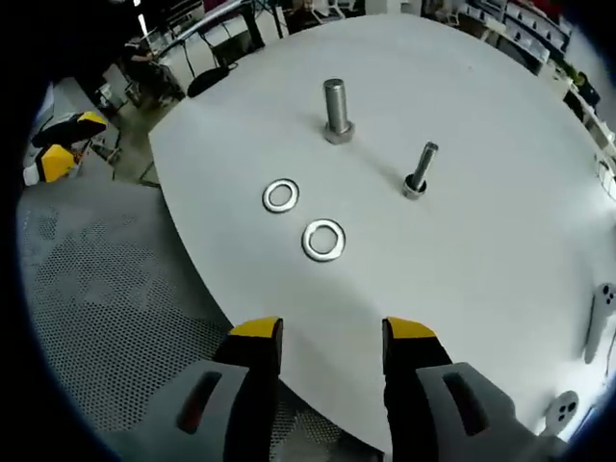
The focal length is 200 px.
Tell me how wide the washer at [320, 223] is. (Unit: cm)
Answer: ~3.4 cm
